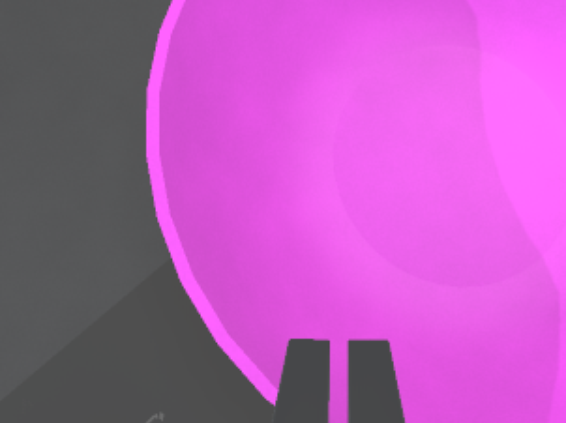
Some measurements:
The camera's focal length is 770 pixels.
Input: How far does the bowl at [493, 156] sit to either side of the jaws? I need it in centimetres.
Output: The lateral offset of the bowl at [493, 156] from the gripper fingertips is 4.9 cm to the right.
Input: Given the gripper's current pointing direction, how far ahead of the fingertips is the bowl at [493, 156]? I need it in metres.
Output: Along where the gripper points, the separation between its tips and the bowl at [493, 156] is 0.107 m.
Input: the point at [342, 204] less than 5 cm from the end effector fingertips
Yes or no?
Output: no
